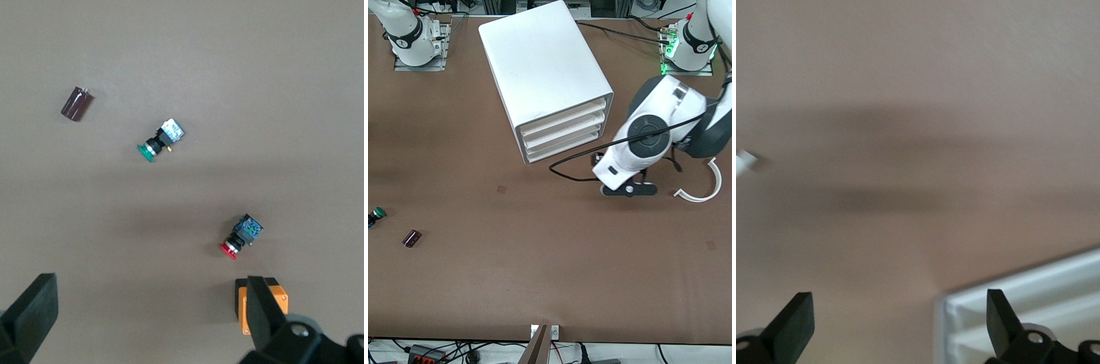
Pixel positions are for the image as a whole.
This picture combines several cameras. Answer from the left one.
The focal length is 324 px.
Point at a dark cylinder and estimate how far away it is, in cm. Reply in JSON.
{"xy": [76, 102], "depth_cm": 52.1}
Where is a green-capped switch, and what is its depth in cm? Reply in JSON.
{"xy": [159, 139], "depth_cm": 53.6}
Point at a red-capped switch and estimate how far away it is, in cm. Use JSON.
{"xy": [241, 238], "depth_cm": 56.1}
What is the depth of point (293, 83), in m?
0.553
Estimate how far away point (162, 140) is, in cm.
53.4
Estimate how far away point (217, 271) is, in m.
0.596
